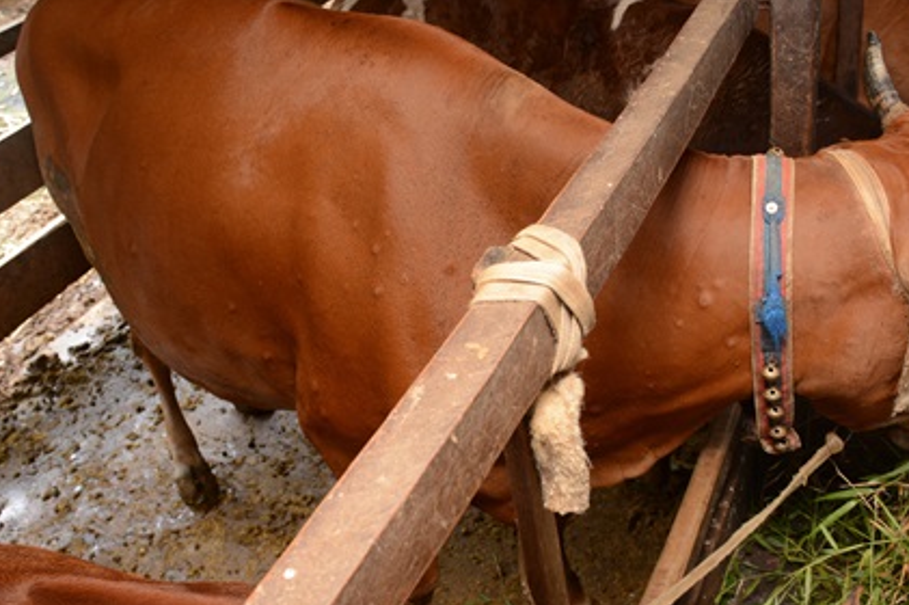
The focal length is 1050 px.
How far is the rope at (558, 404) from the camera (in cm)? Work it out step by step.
Edge pixels: (522, 229), (576, 513)
Actual span ≈ 39.6 cm
Span in pixels = √((576 − 522)² + (513 − 229)²) = 289 px
Distance from the camera = focal length × actual span ÷ span in pixels = 1050 × 39.6 ÷ 289 = 143.9 cm
